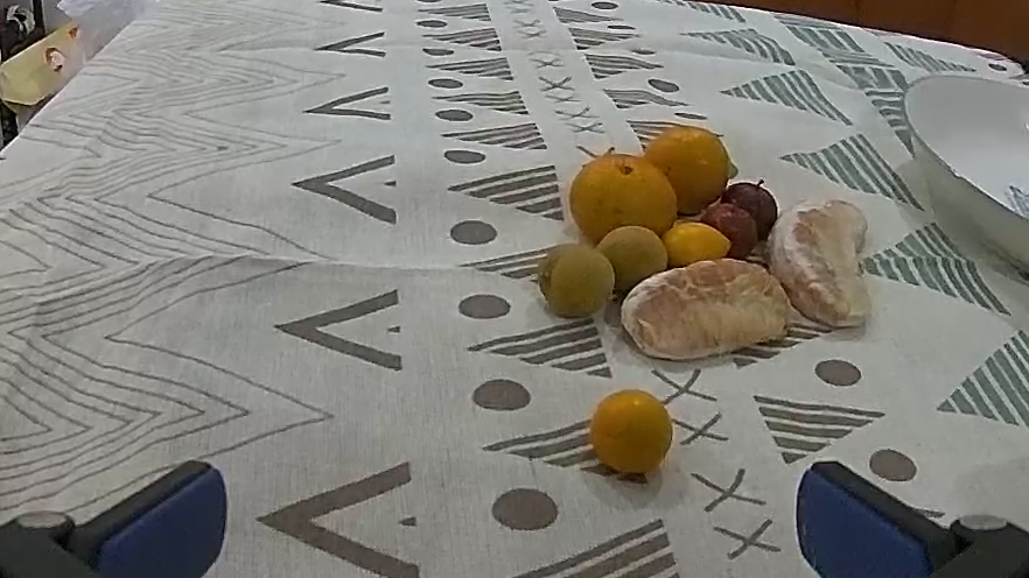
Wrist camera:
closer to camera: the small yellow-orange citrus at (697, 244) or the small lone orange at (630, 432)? small lone orange
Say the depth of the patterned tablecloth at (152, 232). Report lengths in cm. 32.8
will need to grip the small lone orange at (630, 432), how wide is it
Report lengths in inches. 1.0
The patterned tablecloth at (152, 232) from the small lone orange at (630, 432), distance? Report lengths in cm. 20.6
